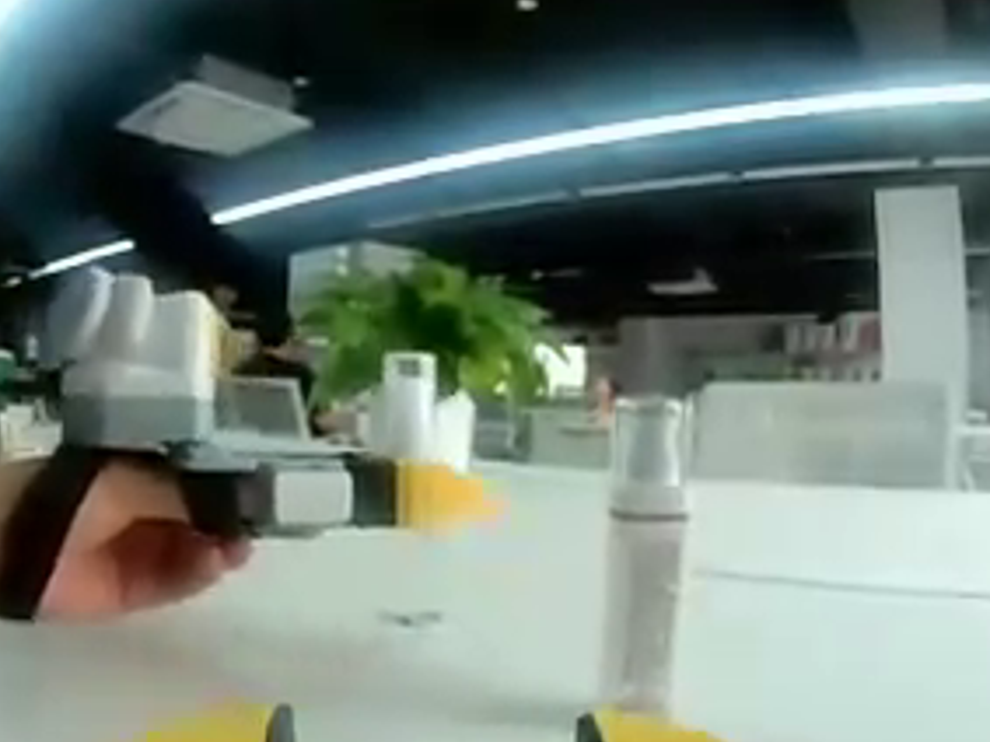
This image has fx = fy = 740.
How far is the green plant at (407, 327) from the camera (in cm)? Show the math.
True size ≈ 33.1 cm
Endpoints: (302, 327), (543, 327)
Apparent size = 543 − 302 = 241 px
Distance from the camera = focal length × true size ÷ apparent size = 740 × 33.1 ÷ 241 = 101.6 cm
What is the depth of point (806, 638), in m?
0.341
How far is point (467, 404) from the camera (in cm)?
104.4
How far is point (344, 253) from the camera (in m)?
5.694
